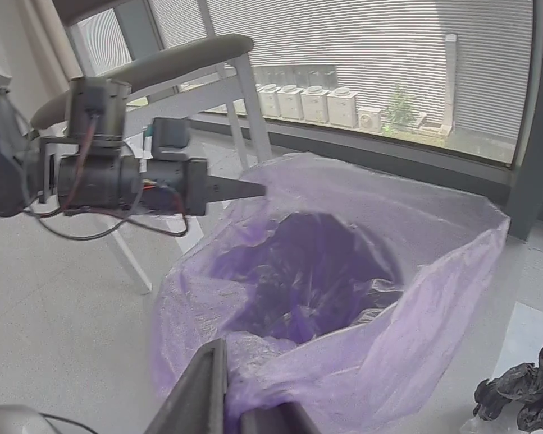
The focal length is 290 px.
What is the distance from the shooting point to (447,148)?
69.5 cm

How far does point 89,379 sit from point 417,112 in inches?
37.71

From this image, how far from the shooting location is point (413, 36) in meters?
0.57

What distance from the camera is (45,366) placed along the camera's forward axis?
47.8cm

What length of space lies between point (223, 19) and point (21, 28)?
2048 mm

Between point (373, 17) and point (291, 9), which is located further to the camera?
point (291, 9)

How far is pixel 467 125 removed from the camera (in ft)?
2.04

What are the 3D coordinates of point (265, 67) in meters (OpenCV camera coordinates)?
(-0.011, -0.509, 0.921)

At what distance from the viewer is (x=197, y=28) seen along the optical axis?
99.1 centimetres

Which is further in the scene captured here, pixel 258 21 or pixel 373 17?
pixel 258 21

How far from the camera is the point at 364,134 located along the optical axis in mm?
843

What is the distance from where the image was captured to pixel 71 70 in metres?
1.80

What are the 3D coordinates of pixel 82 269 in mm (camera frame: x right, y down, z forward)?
(-523, 157, 705)

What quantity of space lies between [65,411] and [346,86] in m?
1.02

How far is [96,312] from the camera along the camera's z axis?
1.906ft

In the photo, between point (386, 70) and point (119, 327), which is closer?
point (119, 327)

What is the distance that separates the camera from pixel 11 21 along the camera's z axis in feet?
4.60

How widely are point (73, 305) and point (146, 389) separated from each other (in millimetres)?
328

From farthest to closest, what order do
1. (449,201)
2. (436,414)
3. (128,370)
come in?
(449,201) → (128,370) → (436,414)

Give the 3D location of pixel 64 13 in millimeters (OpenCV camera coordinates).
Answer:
(-493, -496, 495)

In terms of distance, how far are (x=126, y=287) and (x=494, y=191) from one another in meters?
0.89

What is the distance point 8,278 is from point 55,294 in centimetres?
30.4

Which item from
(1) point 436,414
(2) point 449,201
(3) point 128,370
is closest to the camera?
(1) point 436,414
